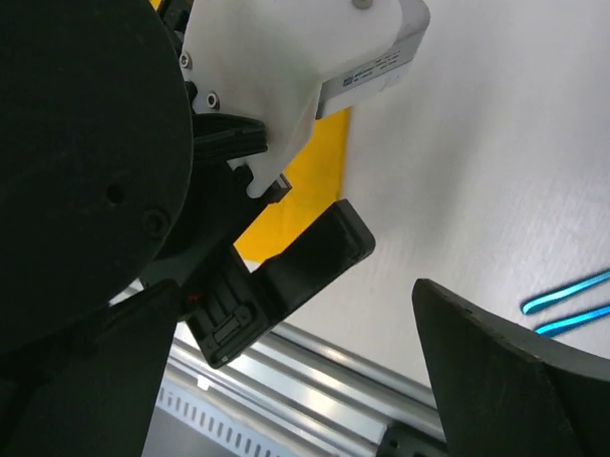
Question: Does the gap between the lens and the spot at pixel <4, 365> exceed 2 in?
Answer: yes

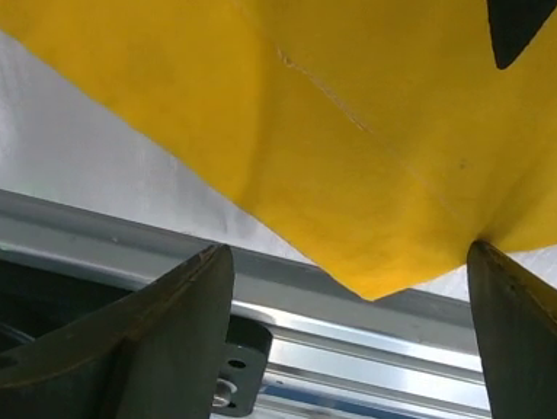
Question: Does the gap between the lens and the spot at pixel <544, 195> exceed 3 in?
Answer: yes

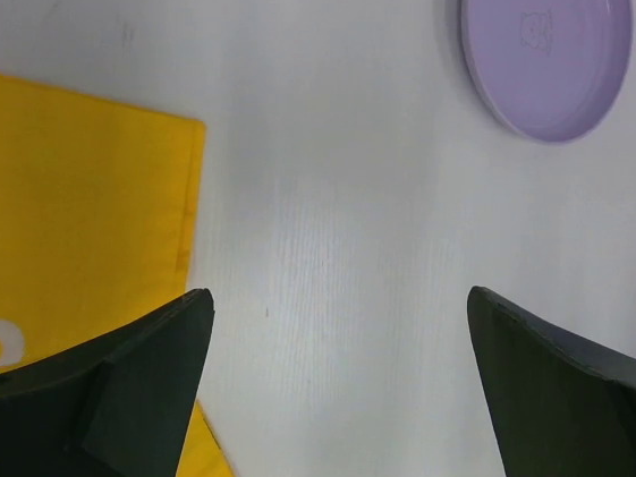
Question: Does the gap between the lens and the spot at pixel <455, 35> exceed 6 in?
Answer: yes

